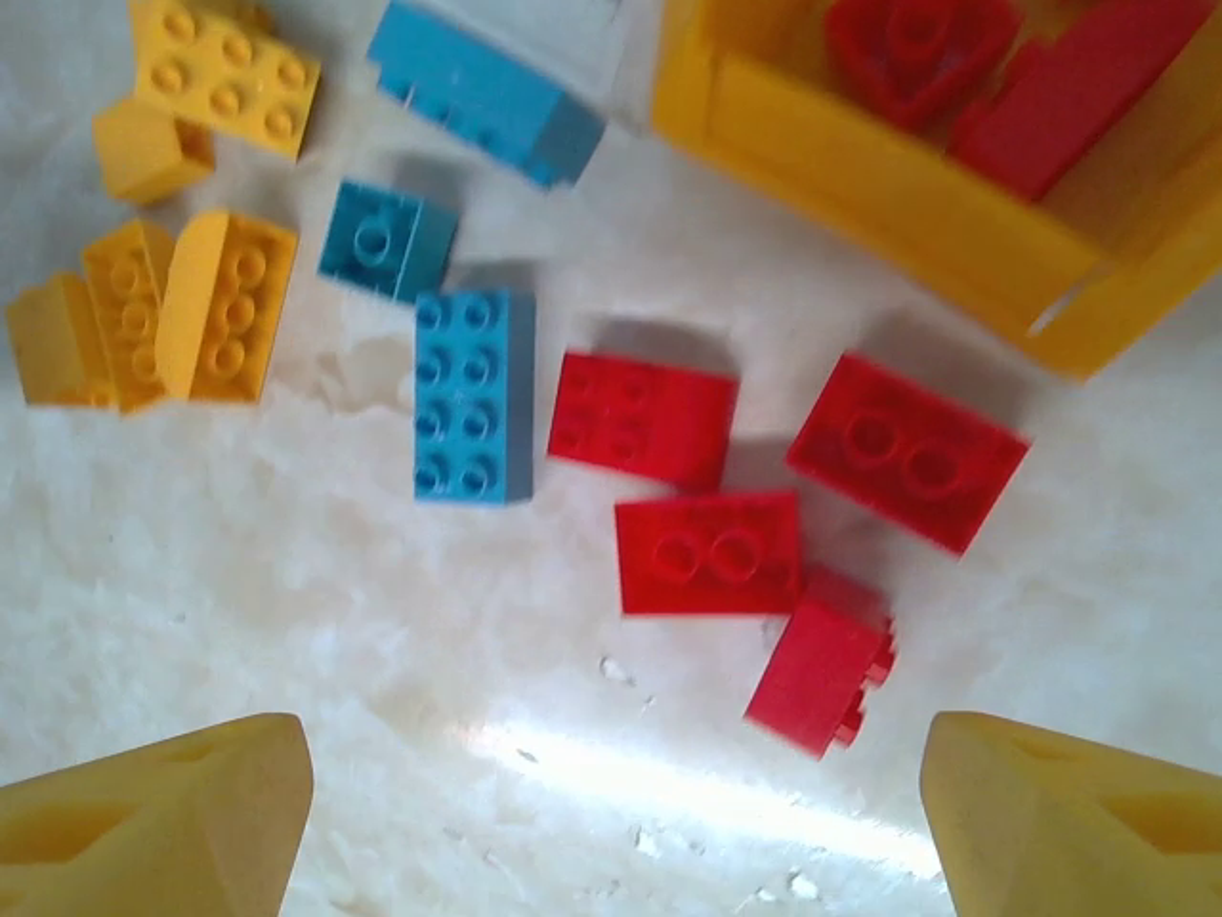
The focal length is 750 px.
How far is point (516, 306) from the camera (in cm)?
22.4
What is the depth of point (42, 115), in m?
0.305
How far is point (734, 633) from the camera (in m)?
0.219
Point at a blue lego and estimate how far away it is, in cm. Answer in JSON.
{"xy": [472, 392], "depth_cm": 22.3}
